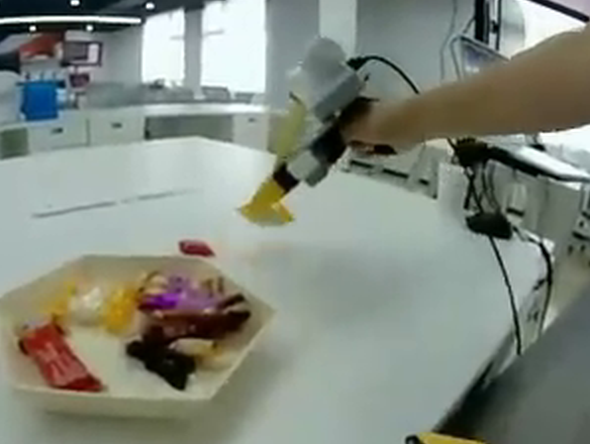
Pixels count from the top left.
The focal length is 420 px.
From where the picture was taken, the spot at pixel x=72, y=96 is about 3880 millimetres away.
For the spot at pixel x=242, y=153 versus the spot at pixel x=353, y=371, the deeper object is the spot at pixel x=242, y=153.
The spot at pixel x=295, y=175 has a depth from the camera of 430 millimetres.
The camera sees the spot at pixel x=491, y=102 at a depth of 359 millimetres.
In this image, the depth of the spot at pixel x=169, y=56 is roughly 5317 millimetres.
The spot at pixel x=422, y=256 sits 555 millimetres from the camera.
